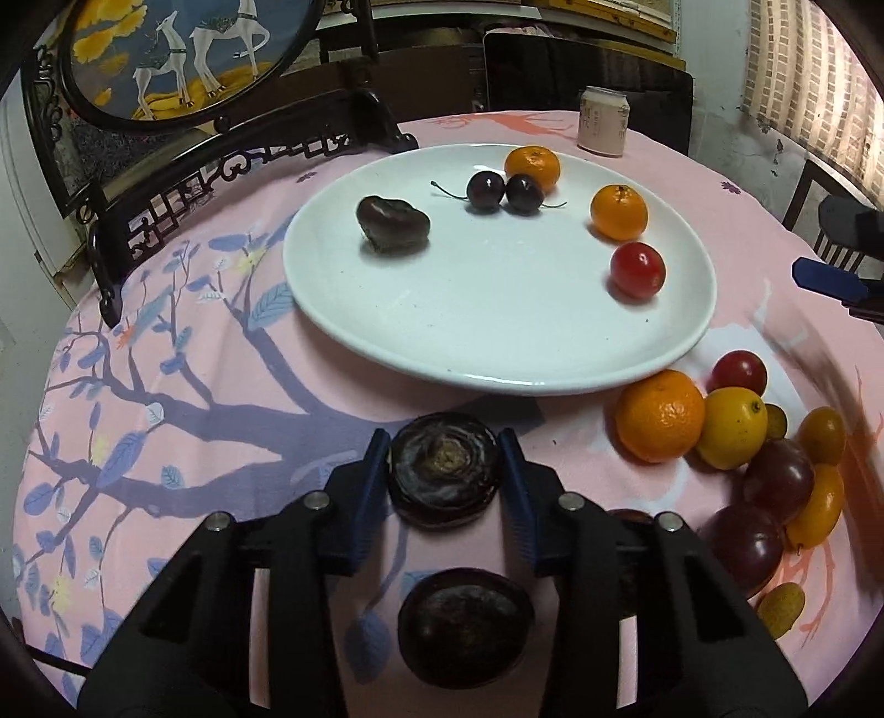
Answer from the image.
Checking the dark fruit against the plate, the farther from the camera turns out to be the plate.
The dark fruit measures 3.5 centimetres across.
